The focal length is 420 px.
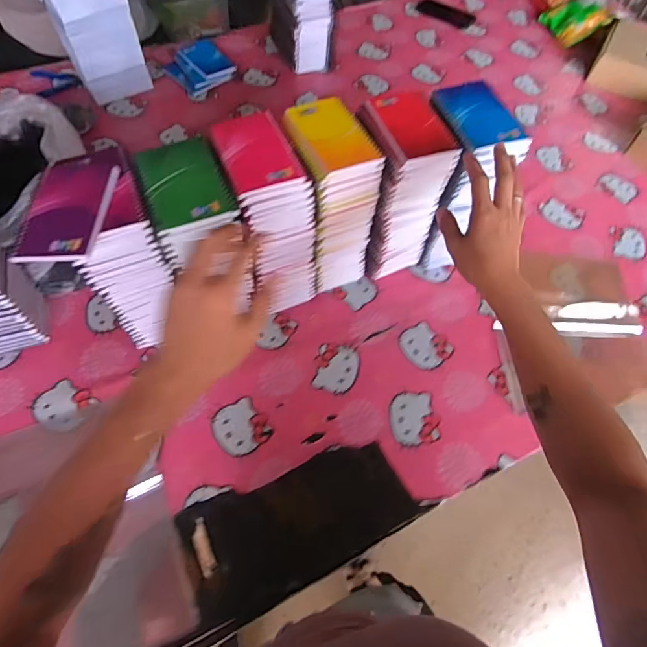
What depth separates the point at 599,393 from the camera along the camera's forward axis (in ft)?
2.630

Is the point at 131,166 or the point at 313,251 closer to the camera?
the point at 131,166

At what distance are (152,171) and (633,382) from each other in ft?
2.765

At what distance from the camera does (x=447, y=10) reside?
126.1cm

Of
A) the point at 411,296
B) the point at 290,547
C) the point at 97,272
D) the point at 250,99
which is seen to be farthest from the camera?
the point at 250,99

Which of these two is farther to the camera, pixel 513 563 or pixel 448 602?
pixel 513 563

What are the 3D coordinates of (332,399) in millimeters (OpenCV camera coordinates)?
(14, 116, 651)

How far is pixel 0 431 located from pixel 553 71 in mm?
1453

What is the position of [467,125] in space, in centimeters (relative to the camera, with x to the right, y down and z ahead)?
(19.2, -26.4, 56.5)

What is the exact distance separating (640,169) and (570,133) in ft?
0.569

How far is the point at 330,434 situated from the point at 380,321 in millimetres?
211

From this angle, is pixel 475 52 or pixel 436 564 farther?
pixel 436 564

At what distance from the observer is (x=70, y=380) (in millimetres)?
640

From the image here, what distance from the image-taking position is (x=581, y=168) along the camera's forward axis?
3.107ft

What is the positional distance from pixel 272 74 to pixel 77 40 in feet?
1.404

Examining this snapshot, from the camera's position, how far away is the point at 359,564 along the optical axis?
51.67 inches

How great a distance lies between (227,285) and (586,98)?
3.859 ft

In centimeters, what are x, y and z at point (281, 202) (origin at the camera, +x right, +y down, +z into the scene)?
(-5.1, -14.6, 51.1)

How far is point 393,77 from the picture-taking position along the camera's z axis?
3.562 feet

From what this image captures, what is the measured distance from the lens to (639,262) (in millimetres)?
819

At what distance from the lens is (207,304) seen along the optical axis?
0.346 metres

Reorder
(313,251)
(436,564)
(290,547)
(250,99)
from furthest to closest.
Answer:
(436,564), (250,99), (313,251), (290,547)

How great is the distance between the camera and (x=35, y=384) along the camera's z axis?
0.635 m
